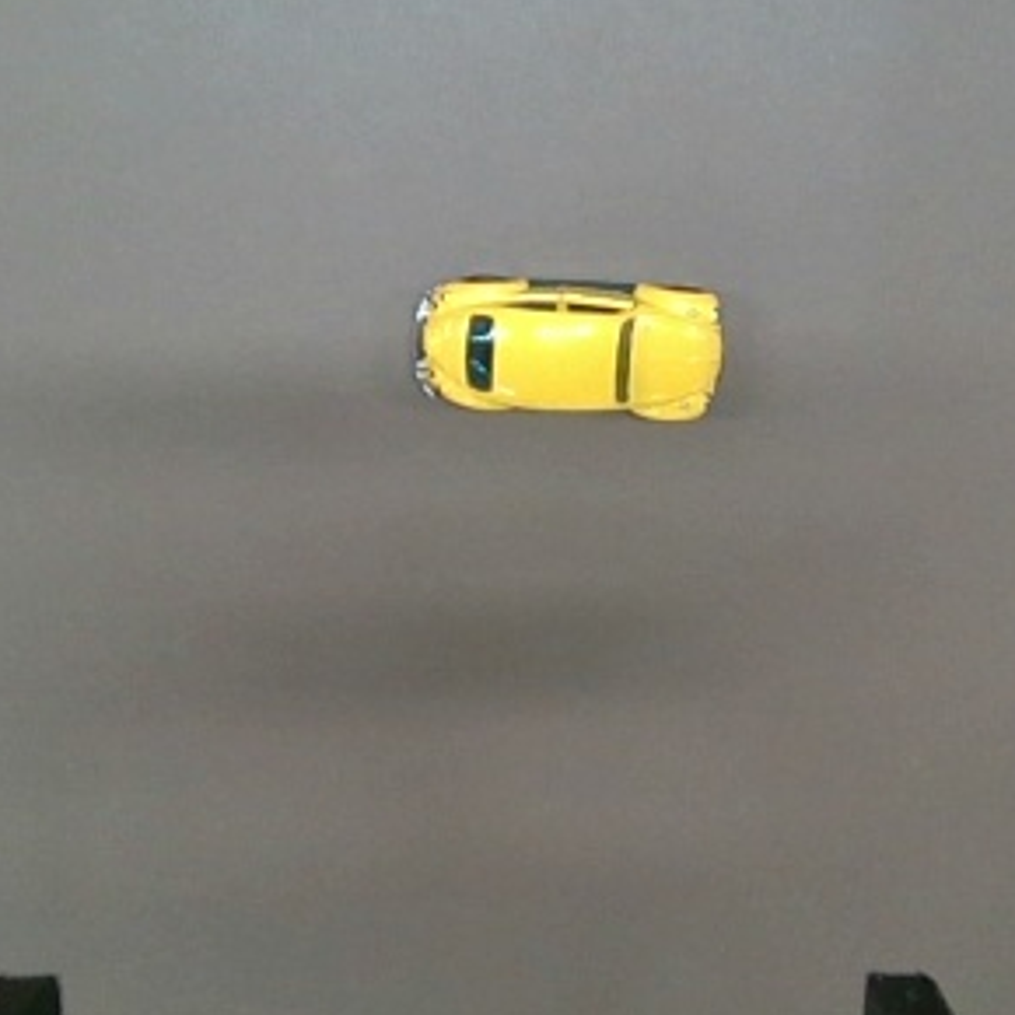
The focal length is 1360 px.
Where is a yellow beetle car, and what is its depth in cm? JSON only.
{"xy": [509, 344], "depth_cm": 46.3}
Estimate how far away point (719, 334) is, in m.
0.483
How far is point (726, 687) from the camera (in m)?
0.538
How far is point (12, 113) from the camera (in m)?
0.461
